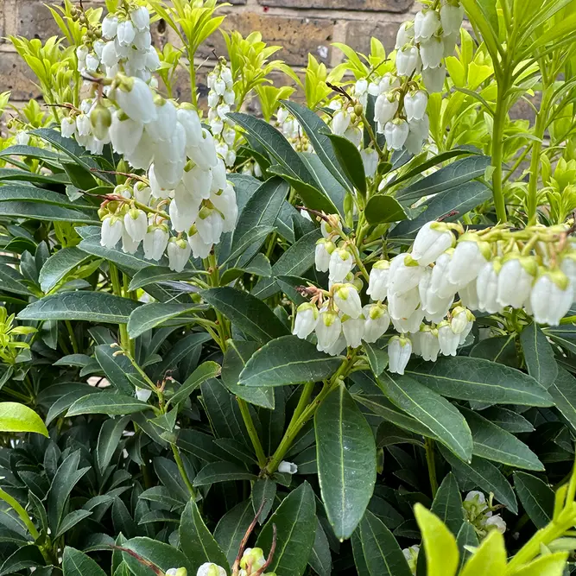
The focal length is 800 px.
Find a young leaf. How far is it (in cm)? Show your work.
Position in the image: (344, 461)
Opposite edges: (340, 387), (349, 537)
Size in the image = √((349 - 340)² + (537 - 387)²) = 150 px
Actual size ≈ 8.3 cm
Distance from the camera = focal length · actual size / size in the image = 800 · 8.3 / 150 = 44.3 cm
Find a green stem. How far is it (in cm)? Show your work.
Position in the image: (499, 153)
Opposite edges: (499, 84), (499, 220)
Size in the image = 220 - 84 = 136 px
Actual size ≈ 9.1 cm
Distance from the camera = focal length · actual size / size in the image = 800 · 9.1 / 136 = 53.5 cm
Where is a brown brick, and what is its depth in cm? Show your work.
Position in the image: (278, 34)
Opposite edges: (212, 34), (332, 36)
Size in the image = √((332 - 212)² + (36 - 34)²) = 120 px
Actual size ≈ 17.8 cm
Distance from the camera = focal length · actual size / size in the image = 800 · 17.8 / 120 = 118.7 cm
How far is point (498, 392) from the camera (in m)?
0.454
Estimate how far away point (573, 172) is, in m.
0.625
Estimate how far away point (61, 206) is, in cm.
60.3
